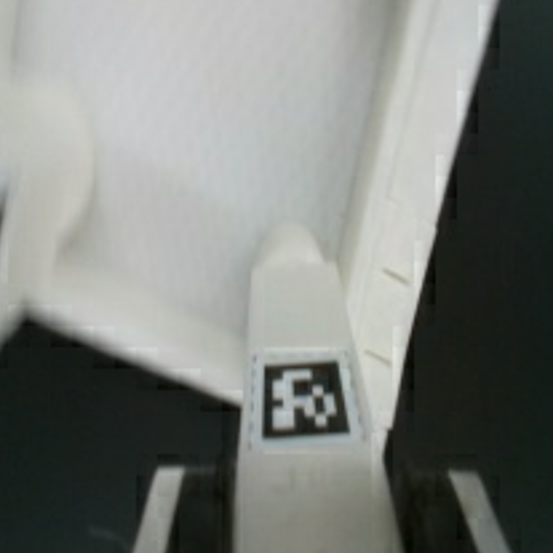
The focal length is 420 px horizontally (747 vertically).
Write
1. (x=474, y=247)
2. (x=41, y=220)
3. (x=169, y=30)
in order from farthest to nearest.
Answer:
(x=474, y=247) → (x=169, y=30) → (x=41, y=220)

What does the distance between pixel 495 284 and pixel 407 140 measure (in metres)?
0.075

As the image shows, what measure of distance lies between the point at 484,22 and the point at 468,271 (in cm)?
6.9

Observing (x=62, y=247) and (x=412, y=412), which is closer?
(x=62, y=247)

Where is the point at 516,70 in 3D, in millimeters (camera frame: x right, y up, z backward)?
(107, 51, -185)

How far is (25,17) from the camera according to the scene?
17.1 cm

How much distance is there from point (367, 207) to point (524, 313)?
0.098m

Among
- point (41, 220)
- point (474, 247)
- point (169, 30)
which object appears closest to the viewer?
point (41, 220)

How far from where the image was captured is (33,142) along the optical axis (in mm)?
133

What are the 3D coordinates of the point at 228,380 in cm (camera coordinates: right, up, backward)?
(-1.9, -2.3, -16.9)

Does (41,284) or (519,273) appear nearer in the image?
(41,284)

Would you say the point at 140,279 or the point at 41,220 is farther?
the point at 140,279

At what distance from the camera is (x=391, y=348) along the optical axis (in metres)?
0.172

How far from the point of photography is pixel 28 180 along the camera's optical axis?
124 millimetres

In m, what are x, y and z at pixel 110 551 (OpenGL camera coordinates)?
(-0.082, -0.077, -0.213)

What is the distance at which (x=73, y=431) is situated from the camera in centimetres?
20.2

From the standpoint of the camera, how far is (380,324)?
0.170 metres

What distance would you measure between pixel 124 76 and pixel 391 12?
112mm

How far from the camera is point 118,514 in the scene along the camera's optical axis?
210 mm

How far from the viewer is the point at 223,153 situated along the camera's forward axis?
0.598 ft

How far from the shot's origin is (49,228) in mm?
148

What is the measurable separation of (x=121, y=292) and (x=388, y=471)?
0.445 feet

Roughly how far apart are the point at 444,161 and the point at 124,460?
0.163 m
